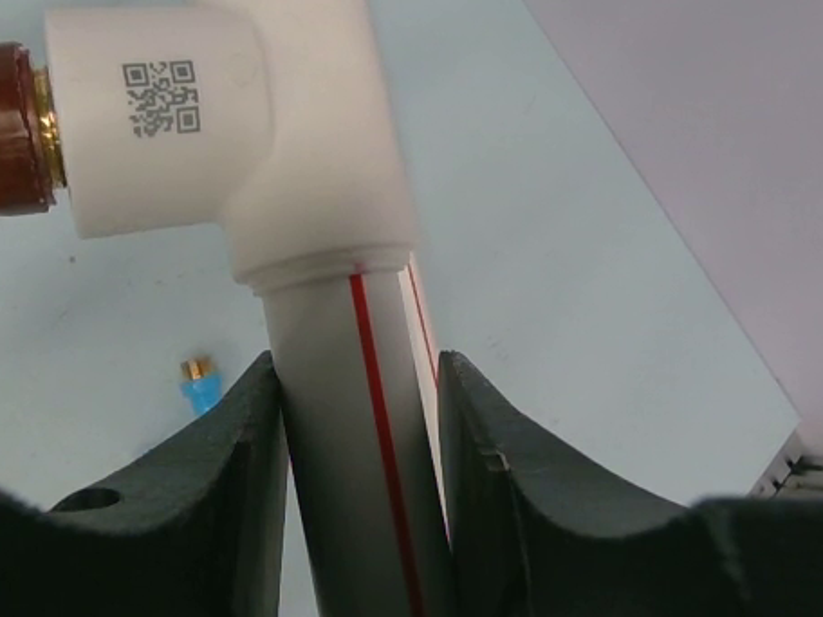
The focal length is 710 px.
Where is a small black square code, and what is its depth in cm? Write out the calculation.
Location: (159, 87)
Edge pixels: (159, 62), (164, 132)
Apparent size = √((164 - 159)² + (132 - 62)²) = 70 px
Real size ≈ 1.2 cm
Distance = focal length · real size / apparent size = 710 · 1.2 / 70 = 12.2 cm
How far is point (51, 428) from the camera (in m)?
0.451
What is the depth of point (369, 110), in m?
0.133
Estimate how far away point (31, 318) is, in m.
0.458
